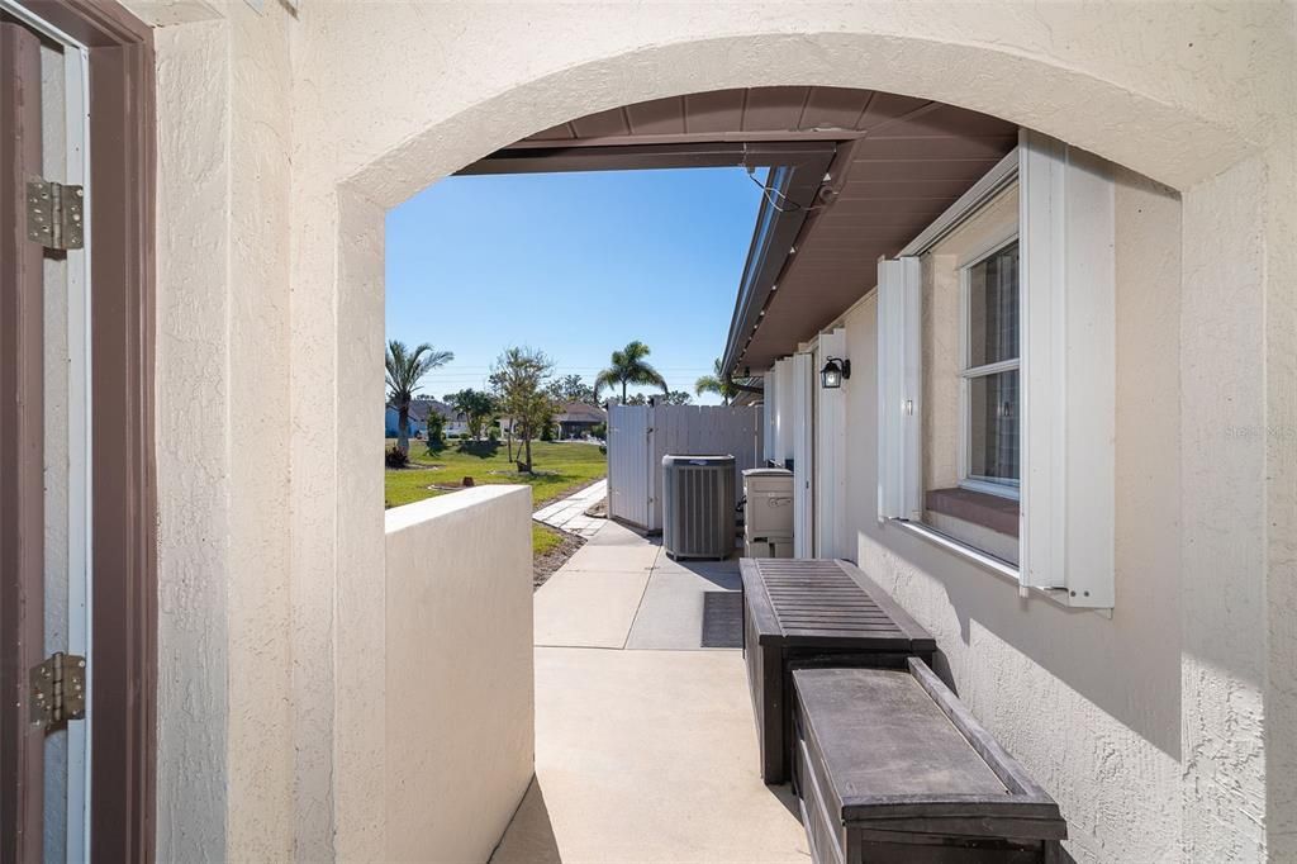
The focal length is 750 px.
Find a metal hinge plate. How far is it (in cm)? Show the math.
Pixel: (58, 691)
Endpoints: (48, 731), (67, 654)
Apparent size = sqrt((67 - 48)^2 + (731 - 654)^2) = 79 px
Actual size: about 11.0 cm
Depth = focal length * actual size / apparent size = 750 * 11.0 / 79 = 104.4 cm
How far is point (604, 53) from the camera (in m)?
1.111
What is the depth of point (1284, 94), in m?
1.078
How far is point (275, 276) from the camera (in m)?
1.128
